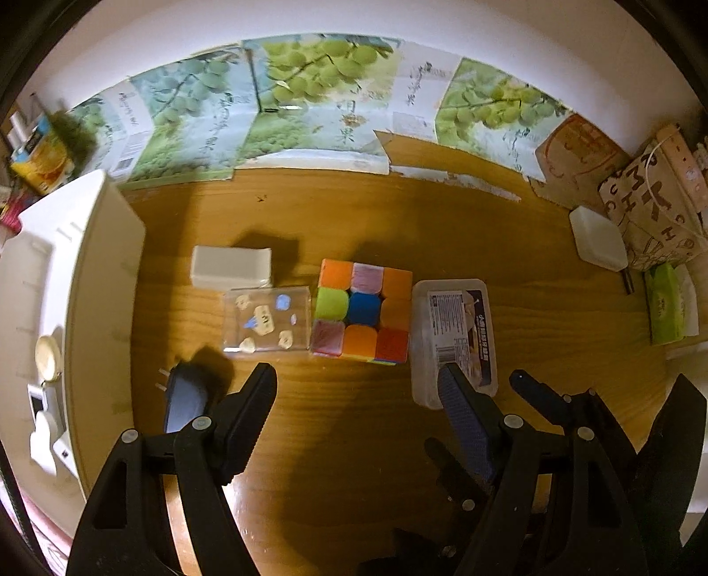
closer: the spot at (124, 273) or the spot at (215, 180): The spot at (124, 273).
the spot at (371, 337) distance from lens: 146 mm.
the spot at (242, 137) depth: 236 mm.
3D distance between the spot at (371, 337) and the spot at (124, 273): 206 mm.
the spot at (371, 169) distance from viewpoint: 236 mm.
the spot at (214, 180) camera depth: 221 mm.
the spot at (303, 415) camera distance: 180 mm.
